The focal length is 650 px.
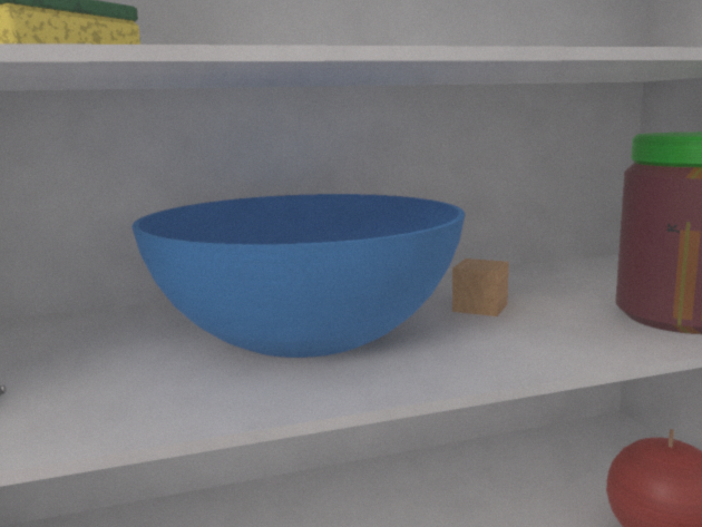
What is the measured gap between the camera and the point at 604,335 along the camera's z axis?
336 millimetres

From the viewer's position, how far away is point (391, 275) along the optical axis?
0.905 ft

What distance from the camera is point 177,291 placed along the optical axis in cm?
28.8

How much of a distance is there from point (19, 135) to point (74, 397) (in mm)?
180

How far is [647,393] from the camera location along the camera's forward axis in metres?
0.520

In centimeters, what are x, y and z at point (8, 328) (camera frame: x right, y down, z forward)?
(-19.8, 3.7, 37.5)

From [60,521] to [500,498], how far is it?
0.954ft

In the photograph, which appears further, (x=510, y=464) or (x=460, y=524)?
(x=510, y=464)

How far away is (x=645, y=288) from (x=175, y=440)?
0.247 m

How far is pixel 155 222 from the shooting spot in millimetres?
349

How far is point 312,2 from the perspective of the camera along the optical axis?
0.410m

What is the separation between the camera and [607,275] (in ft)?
1.496

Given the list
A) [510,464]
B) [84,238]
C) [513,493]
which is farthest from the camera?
[510,464]

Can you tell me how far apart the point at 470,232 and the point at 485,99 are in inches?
3.74

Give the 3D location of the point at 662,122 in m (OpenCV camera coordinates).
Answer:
(0.231, -0.105, 0.480)

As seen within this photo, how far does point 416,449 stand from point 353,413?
0.867ft

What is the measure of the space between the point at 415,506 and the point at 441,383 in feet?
0.600

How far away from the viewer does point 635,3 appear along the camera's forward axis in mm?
478

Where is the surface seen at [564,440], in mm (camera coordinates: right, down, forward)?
(168, 139, 509)

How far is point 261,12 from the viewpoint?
40.2 cm

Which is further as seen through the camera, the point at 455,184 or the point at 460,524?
the point at 455,184

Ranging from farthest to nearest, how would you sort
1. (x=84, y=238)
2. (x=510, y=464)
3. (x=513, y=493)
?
(x=510, y=464) → (x=513, y=493) → (x=84, y=238)
